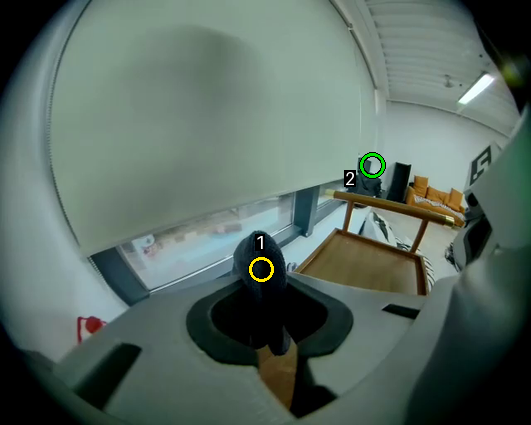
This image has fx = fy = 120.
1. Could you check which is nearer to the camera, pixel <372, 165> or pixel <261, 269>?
Pixel <261, 269>
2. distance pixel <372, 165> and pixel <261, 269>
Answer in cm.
314.2cm
